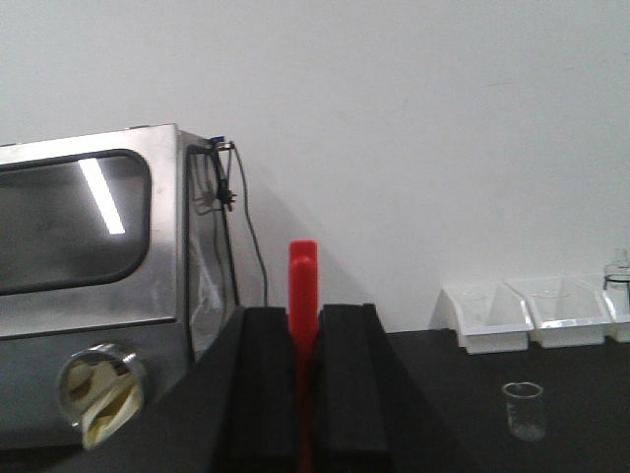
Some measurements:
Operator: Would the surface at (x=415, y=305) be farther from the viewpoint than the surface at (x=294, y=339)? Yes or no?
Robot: Yes.
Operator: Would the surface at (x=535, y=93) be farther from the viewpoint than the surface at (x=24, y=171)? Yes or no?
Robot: Yes.
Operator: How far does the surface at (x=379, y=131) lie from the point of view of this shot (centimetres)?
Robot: Depth: 129 centimeters.
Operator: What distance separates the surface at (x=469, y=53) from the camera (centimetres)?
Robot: 125 centimeters, roughly.
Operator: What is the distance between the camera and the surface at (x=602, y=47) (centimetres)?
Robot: Close to 122 centimeters.
